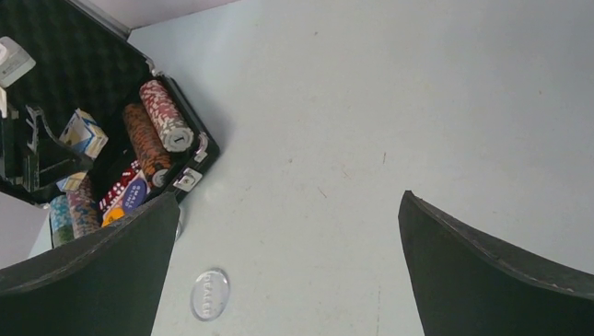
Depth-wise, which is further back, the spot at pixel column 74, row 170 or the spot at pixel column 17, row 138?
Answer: The spot at pixel column 74, row 170
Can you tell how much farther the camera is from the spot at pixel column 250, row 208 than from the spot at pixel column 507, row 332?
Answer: 34.5 centimetres
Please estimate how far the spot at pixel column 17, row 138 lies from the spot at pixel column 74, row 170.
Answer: 8.1 centimetres
